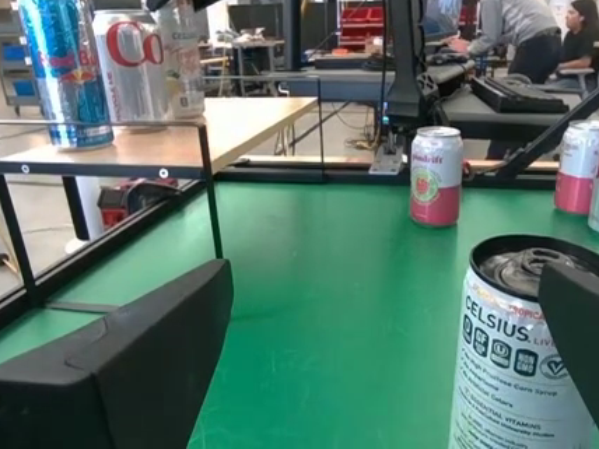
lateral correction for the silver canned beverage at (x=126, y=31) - 22.7 centimetres left
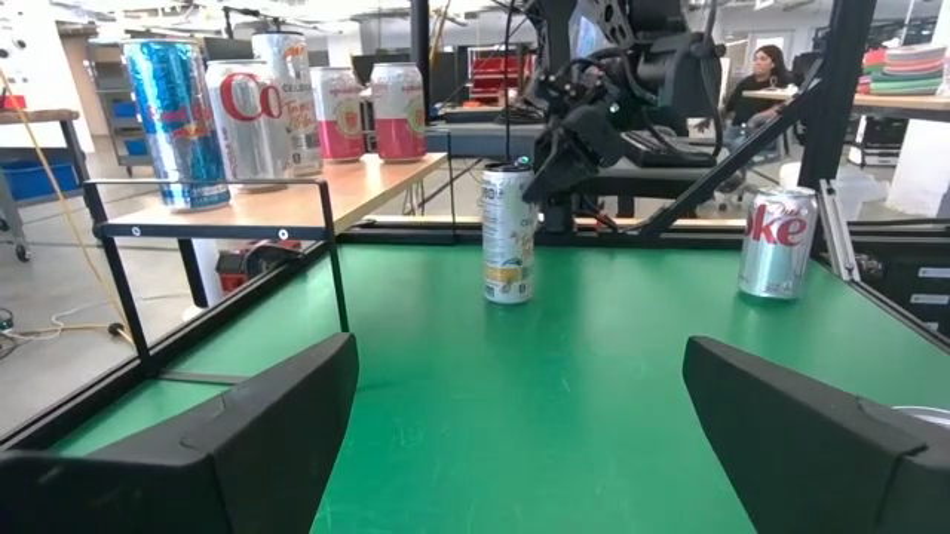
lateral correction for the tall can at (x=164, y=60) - 25.3 centimetres left
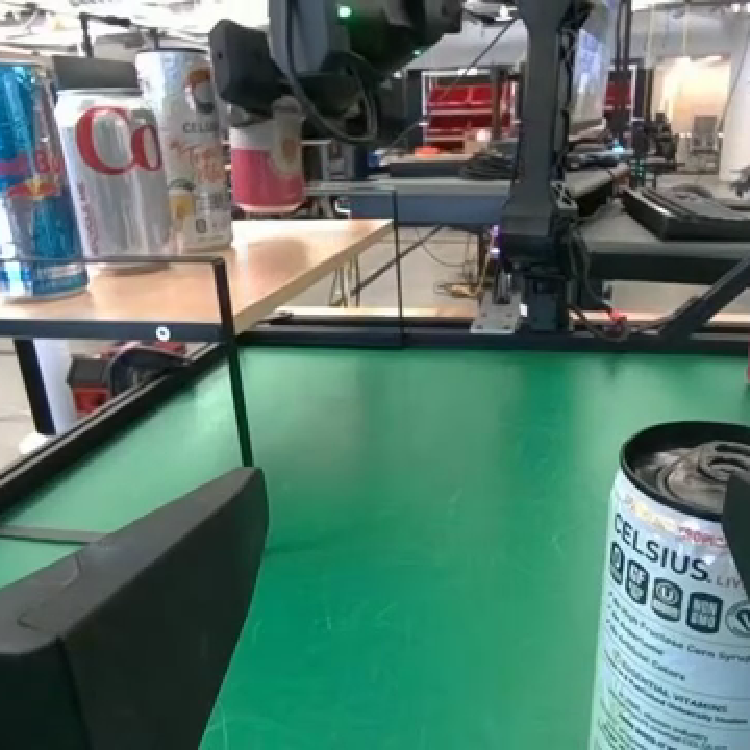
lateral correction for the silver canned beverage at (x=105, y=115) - 22.8 centimetres left
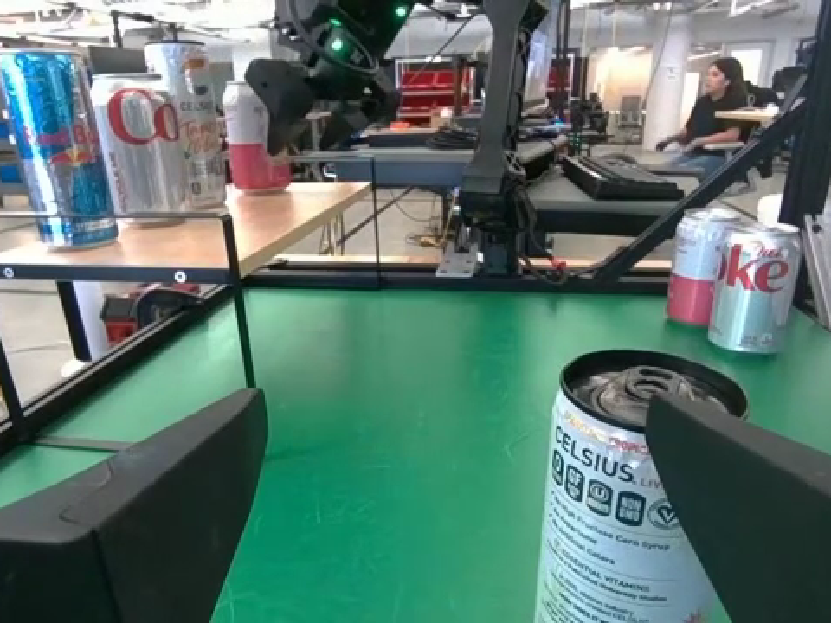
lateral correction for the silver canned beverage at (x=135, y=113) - 22.7 centimetres left
